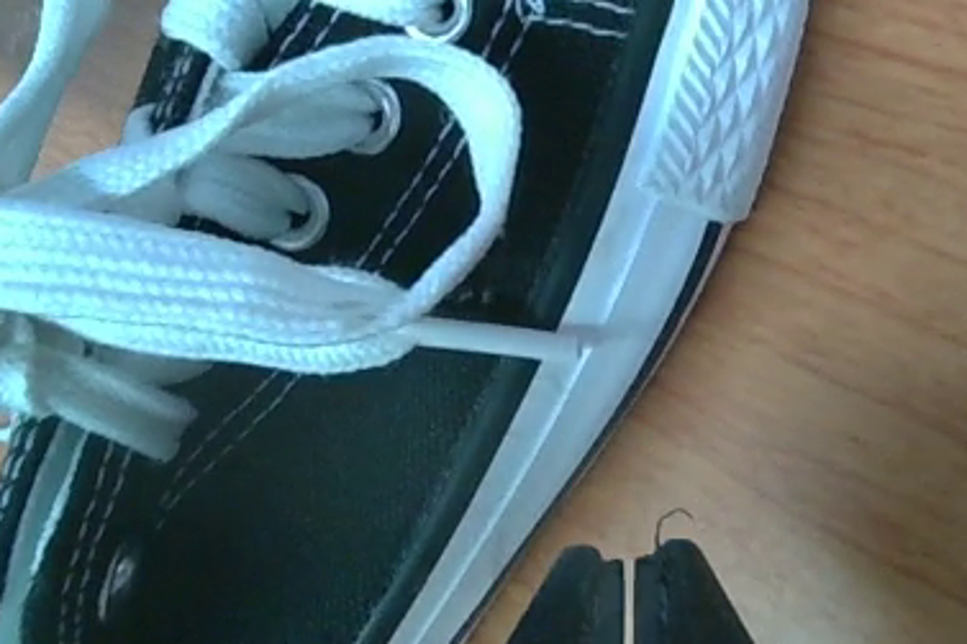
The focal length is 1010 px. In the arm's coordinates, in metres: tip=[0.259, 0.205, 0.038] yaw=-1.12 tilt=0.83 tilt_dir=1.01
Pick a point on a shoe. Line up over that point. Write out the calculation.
Shoe: pixel (309, 342)
Going straight down, the gripper lands at: (752, 571)
Gap right in the picture ~ -0.022 m
Gap up in the picture ~ 0.023 m
Picture right, in the arm's axes = (cos(yaw), sin(yaw)) = (cos(-1.12), sin(-1.12)) = (0.436, -0.900)
Picture up, in the arm's axes = (-sin(yaw), cos(yaw)) = (0.900, 0.436)
Move = gap right * picture right + gap up * picture up = -0.022 * (0.436, -0.900) + 0.023 * (0.900, 0.436) = (0.011, 0.030) m
Target = tip + move = (0.259, 0.205) + (0.011, 0.030) = (0.270, 0.235) m
Distance to move = sqrt(0.011**2 + 0.030**2) = 0.032 m
Lined up to begin with (within 0.02 m)? 0.032 >= 0.02, so no
